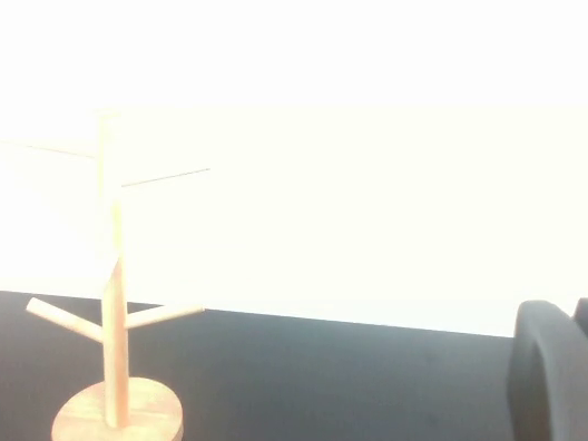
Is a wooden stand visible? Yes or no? Yes.
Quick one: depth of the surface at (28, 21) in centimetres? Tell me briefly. Looks like 75.0 cm.
